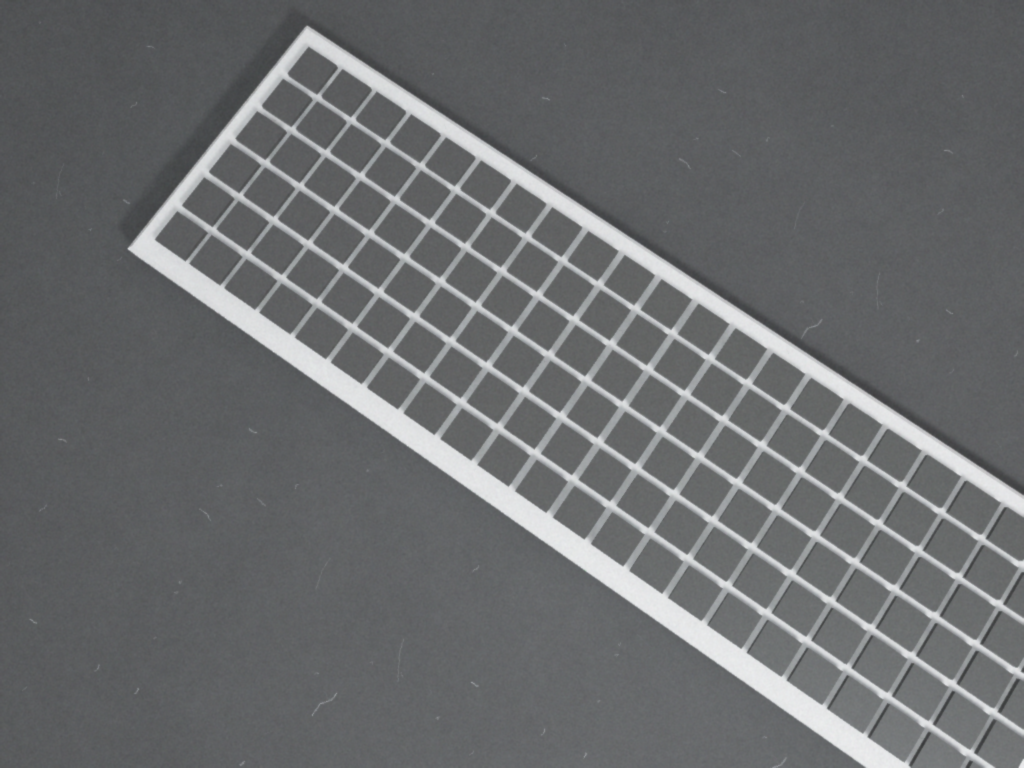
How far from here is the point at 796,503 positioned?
38.9cm

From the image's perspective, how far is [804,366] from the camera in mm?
403

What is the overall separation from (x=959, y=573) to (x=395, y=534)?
235mm

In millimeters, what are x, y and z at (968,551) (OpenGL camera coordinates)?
(187, -69, -386)

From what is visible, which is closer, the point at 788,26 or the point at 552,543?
the point at 552,543

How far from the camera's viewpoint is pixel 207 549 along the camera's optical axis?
0.401m

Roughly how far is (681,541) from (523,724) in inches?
3.94

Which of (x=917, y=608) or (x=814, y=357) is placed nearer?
(x=917, y=608)

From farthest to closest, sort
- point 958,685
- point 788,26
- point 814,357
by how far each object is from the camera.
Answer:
1. point 788,26
2. point 814,357
3. point 958,685

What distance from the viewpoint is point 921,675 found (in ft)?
1.238

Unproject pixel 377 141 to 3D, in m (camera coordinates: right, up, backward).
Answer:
(-0.059, 0.107, -0.417)

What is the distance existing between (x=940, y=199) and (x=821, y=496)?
0.153m

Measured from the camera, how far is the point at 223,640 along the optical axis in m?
0.395

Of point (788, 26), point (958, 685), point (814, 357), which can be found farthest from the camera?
point (788, 26)

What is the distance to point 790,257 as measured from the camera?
0.426 metres

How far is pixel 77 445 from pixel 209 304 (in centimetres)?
8.4

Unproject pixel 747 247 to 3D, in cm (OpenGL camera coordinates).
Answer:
(10.7, 6.2, -42.7)

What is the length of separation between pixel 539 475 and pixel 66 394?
0.210 metres

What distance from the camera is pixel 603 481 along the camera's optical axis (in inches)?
15.37

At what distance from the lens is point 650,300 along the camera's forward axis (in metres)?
0.404

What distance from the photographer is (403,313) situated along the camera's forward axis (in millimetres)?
403

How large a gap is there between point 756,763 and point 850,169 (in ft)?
0.868

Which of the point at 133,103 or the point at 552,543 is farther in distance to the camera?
the point at 133,103
